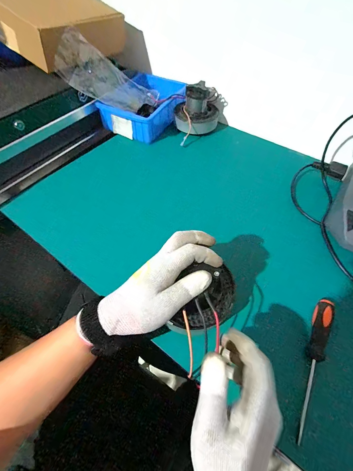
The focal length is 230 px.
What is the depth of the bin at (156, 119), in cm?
66.7
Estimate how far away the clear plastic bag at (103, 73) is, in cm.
60.5
